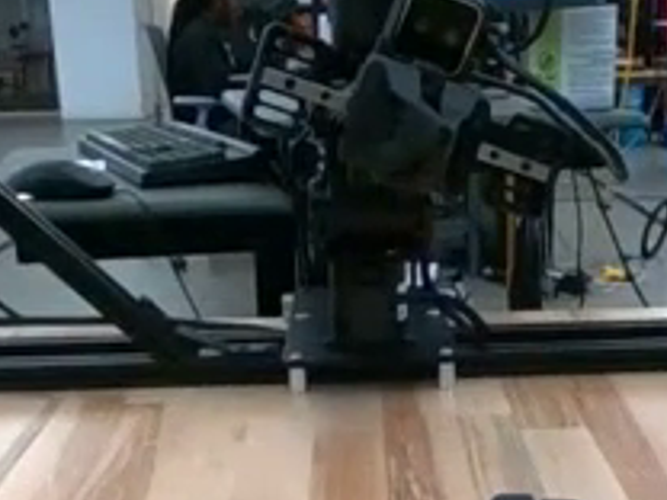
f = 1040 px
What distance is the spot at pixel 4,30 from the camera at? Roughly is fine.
around 468 centimeters
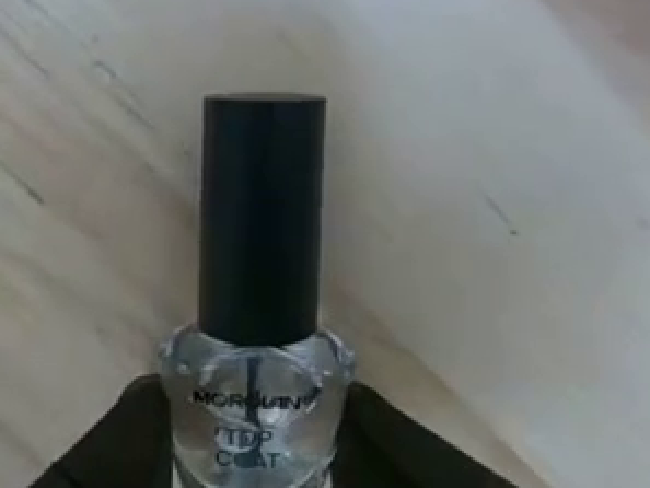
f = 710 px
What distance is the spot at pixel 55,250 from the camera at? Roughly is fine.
around 10 centimeters
